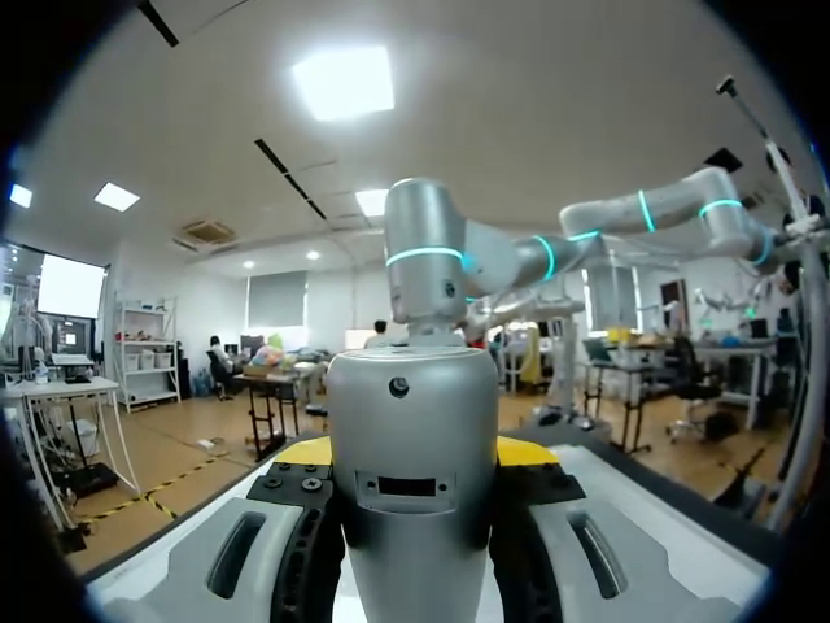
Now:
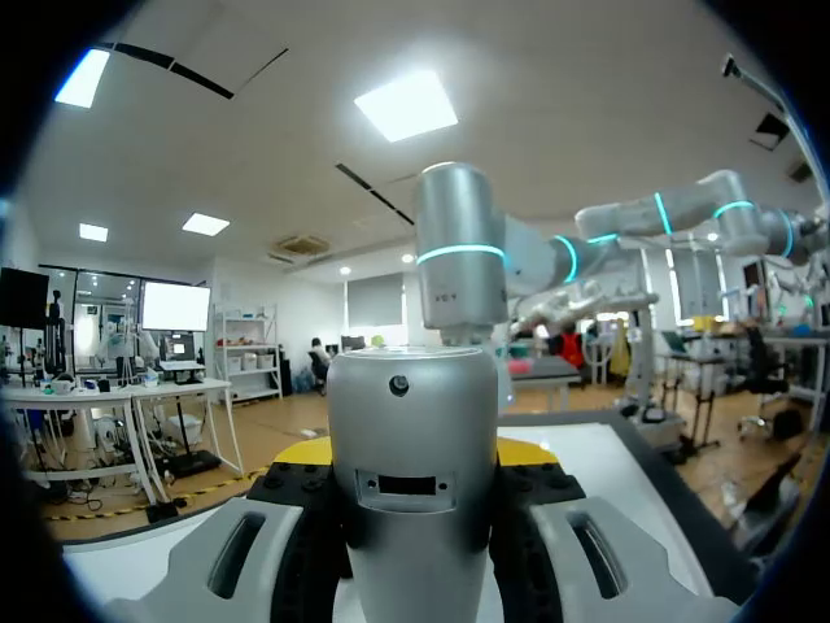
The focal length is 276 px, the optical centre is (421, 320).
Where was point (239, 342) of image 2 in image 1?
[137, 336]
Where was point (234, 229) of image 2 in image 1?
[142, 205]
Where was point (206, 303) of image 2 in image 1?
[101, 286]
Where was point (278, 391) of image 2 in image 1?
[176, 394]
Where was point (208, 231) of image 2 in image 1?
[118, 206]
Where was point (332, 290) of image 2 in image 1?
[234, 284]
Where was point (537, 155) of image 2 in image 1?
[468, 155]
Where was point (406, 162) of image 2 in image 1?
[329, 146]
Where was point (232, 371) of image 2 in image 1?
[130, 370]
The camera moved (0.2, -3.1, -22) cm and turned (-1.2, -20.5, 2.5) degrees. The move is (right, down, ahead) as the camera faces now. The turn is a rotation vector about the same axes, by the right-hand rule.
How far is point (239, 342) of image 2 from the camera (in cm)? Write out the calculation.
Match in image 1: (137, 336)
Lens distortion: too large to triangulate
Depth ≈ 396.9 cm
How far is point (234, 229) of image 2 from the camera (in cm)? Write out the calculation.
Match in image 1: (142, 205)
Lens distortion: too large to triangulate
Depth ≈ 303.1 cm
